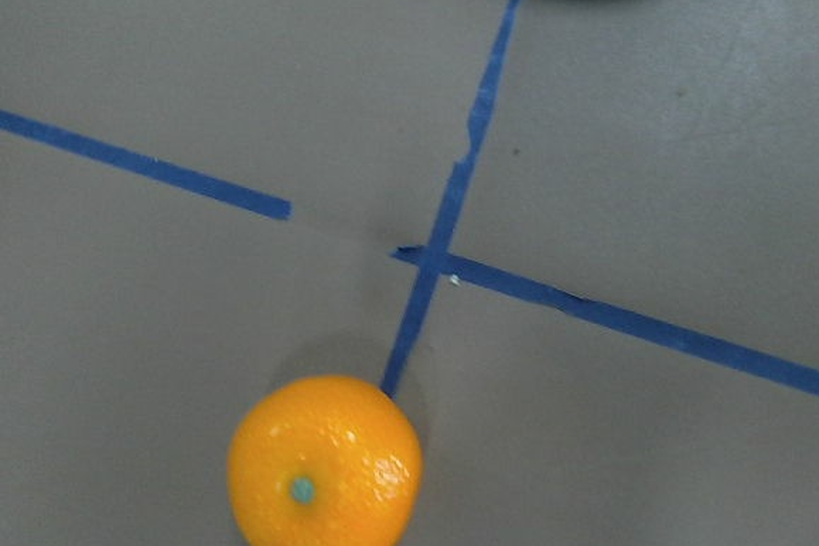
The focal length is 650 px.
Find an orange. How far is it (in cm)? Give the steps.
Location: (326, 453)
Endpoints: (231, 444), (412, 505)
Span in pixels = √((412 - 231)² + (505 - 444)²) = 191 px
Physical span ≈ 7.4 cm
Distance from the camera = focal length × physical span / span in pixels = 650 × 7.4 / 191 = 25.2 cm
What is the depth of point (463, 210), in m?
0.29
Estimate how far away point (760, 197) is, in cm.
27.4
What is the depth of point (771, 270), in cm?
27.1
